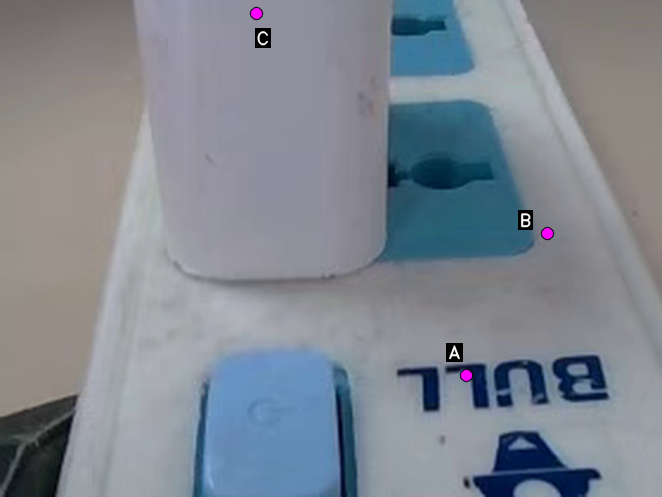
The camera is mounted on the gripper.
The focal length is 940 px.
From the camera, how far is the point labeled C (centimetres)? 7.7
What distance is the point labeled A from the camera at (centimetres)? 8.0
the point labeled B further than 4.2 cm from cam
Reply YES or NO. YES
